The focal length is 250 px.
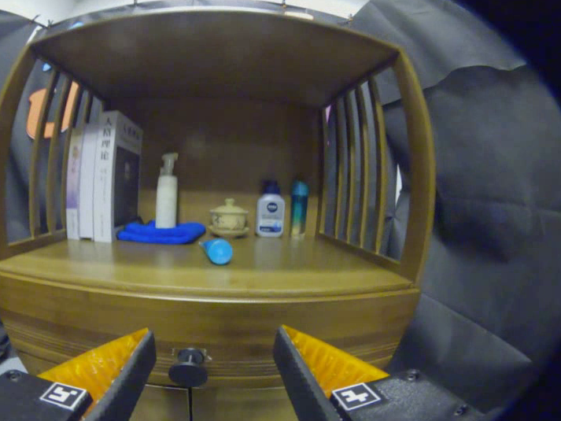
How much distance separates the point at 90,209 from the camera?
14.62 inches

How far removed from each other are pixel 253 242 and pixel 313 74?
1.372 feet

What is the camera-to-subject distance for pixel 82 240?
35.7 cm

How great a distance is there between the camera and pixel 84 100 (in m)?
0.37

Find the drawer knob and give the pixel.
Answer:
[188, 367]

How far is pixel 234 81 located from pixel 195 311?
47.8 centimetres

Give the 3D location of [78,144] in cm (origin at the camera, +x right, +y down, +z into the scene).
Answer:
(-37.3, -16.2, 35.6)

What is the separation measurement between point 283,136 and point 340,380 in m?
0.68

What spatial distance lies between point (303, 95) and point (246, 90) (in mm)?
125

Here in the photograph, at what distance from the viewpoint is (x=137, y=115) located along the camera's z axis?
564 mm

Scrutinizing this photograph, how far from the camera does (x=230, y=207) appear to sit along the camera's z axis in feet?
2.01

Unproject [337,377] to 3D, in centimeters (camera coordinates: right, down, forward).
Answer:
(3.2, 8.3, 8.8)

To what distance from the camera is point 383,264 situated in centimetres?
35.7

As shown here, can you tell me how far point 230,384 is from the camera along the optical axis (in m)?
0.20

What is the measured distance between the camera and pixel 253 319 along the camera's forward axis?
0.21 metres

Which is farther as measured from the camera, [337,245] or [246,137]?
[246,137]

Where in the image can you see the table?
(196, 268)

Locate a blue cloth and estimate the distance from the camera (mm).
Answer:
(160, 232), 490 mm

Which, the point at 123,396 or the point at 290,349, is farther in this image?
the point at 290,349

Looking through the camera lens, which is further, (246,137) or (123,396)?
(246,137)
